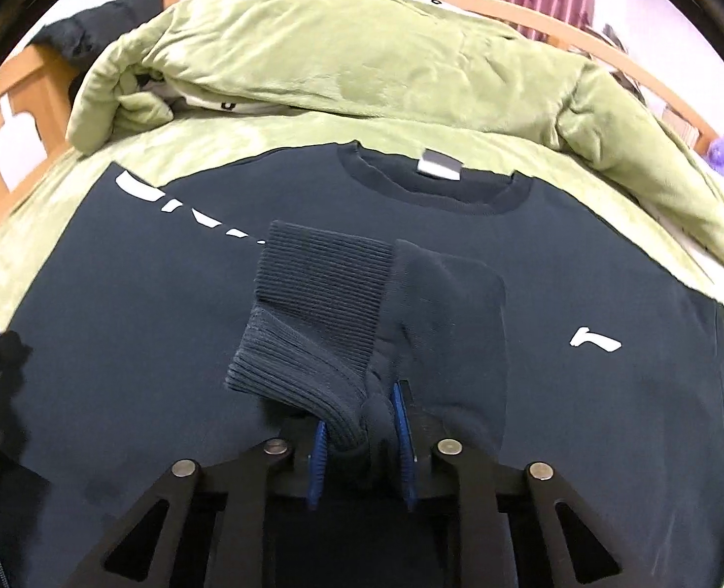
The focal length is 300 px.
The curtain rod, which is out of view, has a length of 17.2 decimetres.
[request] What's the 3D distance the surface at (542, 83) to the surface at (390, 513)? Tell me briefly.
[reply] roughly 47.6 centimetres
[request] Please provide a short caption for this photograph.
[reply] Gripper holding a folded garment on a bed
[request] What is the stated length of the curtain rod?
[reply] 17.2 decimetres
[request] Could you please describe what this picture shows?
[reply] A black two-jawed gripper grasps part of a dark navy garment that is spread out on a bed with light green bedding.
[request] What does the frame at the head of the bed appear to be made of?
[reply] Wood
